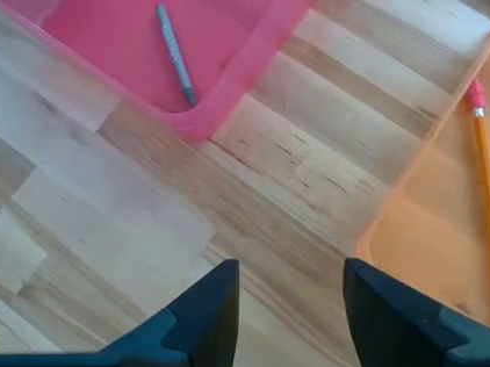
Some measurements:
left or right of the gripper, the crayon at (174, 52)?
left
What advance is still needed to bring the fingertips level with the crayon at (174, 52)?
around 21.1 centimeters
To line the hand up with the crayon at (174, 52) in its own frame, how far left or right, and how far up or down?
left 7.7 centimeters and up 6.8 centimeters
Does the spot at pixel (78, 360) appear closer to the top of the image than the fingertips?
no
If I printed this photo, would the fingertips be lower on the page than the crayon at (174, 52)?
yes
